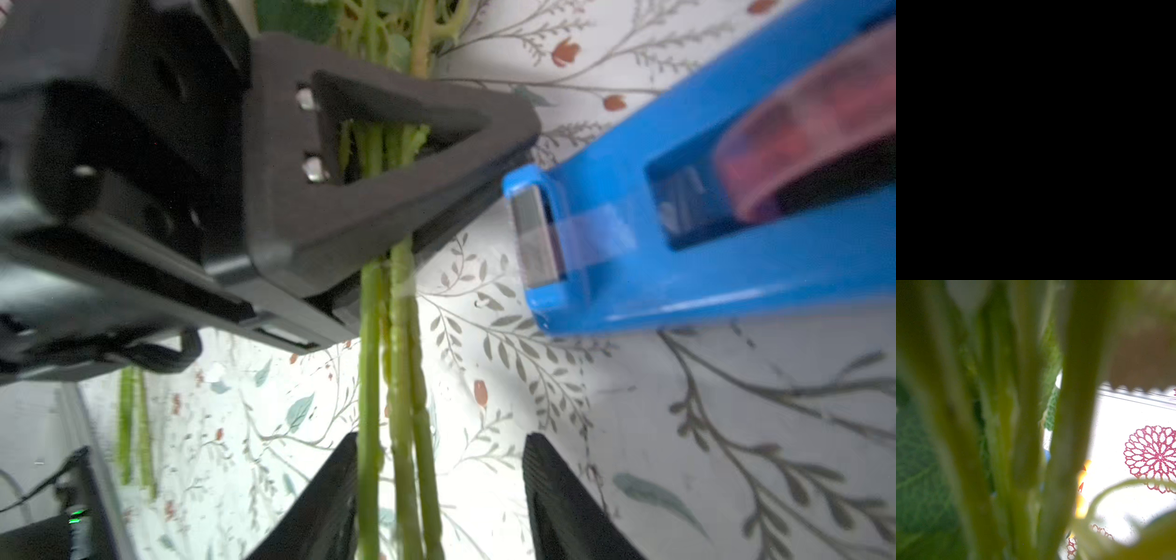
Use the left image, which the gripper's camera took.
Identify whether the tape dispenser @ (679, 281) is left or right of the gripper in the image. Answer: right
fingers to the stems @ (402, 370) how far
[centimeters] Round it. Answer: 3 centimeters
